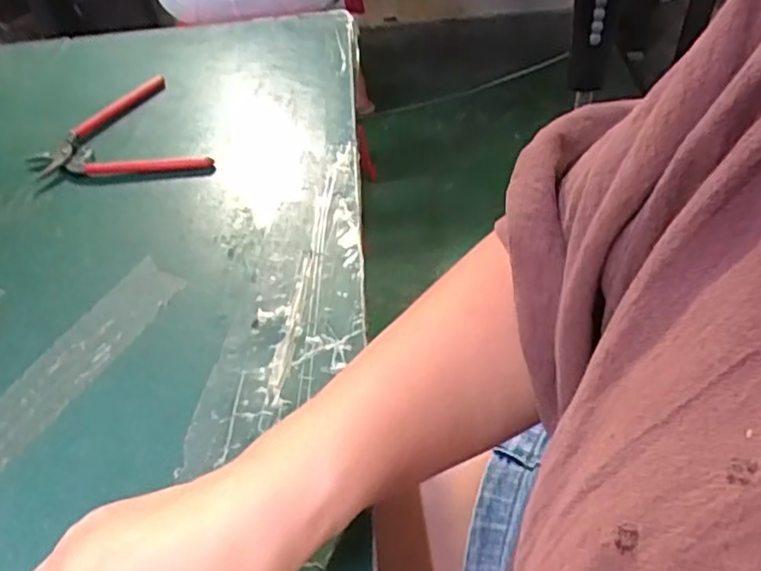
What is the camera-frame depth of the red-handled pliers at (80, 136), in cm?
54.1
